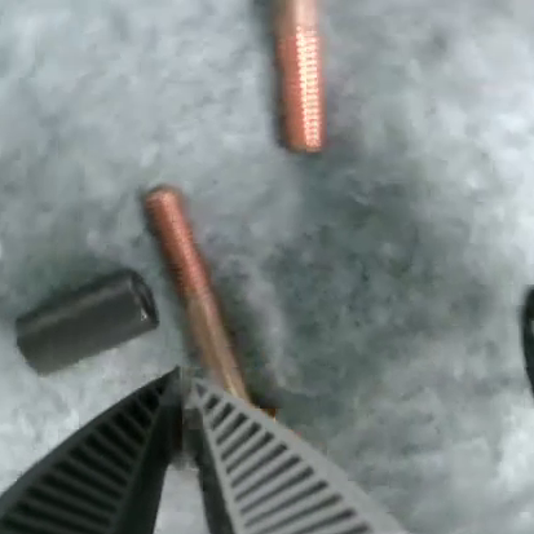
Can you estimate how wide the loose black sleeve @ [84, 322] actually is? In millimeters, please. Best guess: 18 mm.
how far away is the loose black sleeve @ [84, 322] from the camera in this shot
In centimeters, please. It's roughly 14.9 cm from the lens.
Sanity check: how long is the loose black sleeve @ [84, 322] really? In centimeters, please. My estimate is 3.7 cm.
